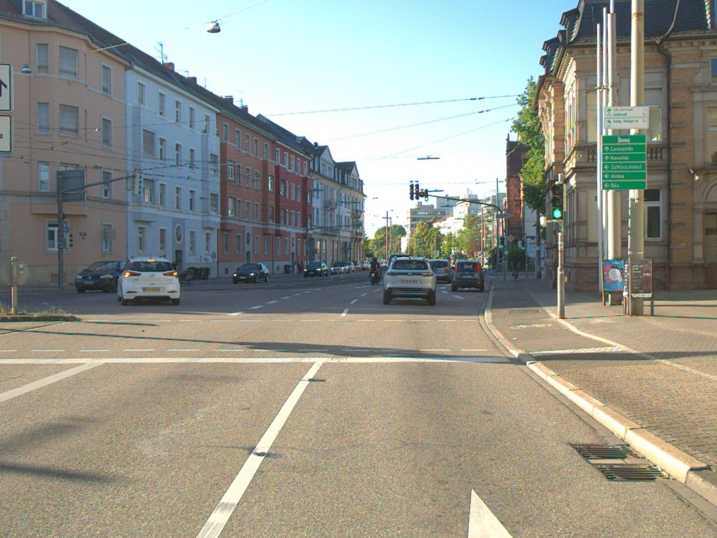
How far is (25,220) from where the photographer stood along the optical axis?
47448mm

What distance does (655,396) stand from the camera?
8252mm

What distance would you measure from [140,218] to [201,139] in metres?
15.0

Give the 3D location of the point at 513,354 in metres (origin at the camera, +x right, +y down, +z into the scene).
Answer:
(2.55, 1.33, 12.74)

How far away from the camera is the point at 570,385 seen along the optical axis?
30.4 ft

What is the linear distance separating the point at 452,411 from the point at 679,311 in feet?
43.3

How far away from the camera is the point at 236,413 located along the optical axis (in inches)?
305

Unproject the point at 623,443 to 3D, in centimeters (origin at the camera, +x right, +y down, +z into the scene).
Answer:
(231, 145, 674)

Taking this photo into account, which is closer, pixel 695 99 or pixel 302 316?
pixel 302 316

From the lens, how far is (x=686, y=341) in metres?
12.4

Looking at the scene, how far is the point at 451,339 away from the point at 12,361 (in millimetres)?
7546

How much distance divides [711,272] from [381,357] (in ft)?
81.1

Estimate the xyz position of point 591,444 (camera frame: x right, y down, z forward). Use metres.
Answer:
(2.01, 1.45, 6.69)

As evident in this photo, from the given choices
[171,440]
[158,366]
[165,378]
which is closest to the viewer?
[171,440]

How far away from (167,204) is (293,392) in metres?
55.9

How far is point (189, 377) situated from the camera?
9.90m

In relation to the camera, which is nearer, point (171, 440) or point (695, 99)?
point (171, 440)

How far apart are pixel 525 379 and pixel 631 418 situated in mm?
2818

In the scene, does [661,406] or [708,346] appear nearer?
[661,406]

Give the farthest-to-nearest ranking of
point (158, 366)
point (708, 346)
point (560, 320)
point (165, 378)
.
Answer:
point (560, 320) → point (708, 346) → point (158, 366) → point (165, 378)

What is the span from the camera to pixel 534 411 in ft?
26.4

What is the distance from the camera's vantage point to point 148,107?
195 feet

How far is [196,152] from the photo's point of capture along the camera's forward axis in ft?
225
